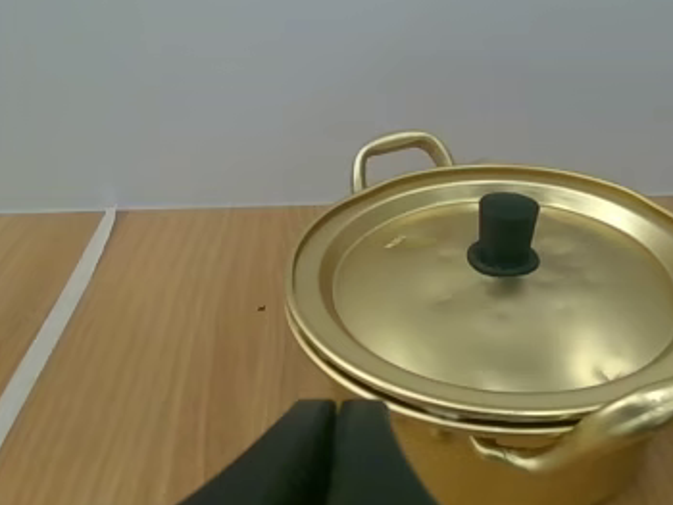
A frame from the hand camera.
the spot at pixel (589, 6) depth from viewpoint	16.7 inches
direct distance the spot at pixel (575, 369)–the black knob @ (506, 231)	2.3 inches
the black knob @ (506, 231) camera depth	10.6 inches
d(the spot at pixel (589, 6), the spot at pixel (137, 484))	13.7 inches
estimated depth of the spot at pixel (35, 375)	14.3 inches
